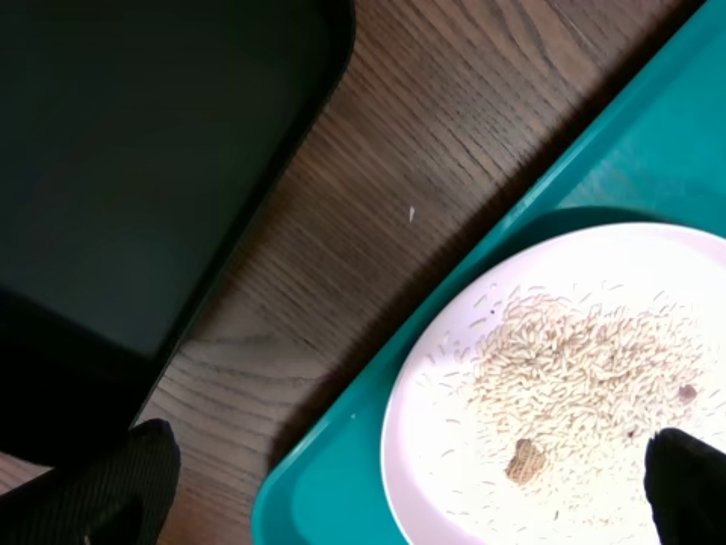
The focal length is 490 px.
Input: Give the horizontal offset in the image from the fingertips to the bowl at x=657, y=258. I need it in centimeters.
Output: right: 9.7 centimeters
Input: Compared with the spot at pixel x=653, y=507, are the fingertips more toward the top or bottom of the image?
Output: top
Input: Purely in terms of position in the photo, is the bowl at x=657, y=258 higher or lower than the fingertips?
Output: higher
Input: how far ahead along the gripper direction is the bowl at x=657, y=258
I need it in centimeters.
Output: 10.6 centimeters
